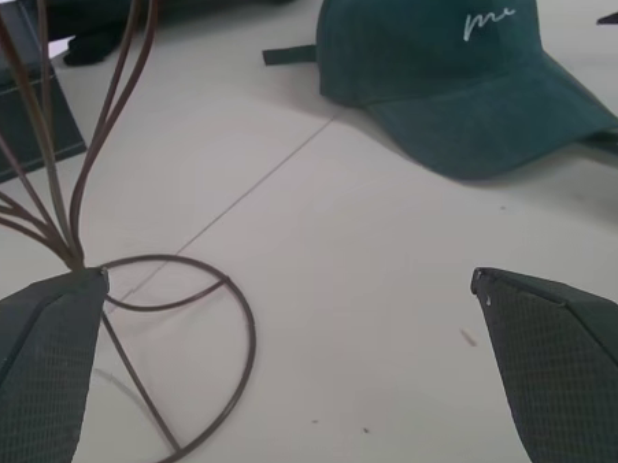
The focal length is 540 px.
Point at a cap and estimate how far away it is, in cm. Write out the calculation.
Position in the image: (429, 39)
Edge pixels: (370, 113), (536, 11)
Apparent span = sqrt((536 - 370)**2 + (113 - 11)**2) = 195 px
True span ~ 13.8 cm
Distance = focal length * true span / apparent span = 540 * 13.8 / 195 = 38.2 cm
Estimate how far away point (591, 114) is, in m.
0.364
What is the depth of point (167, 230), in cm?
37.7
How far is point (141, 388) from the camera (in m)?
0.283
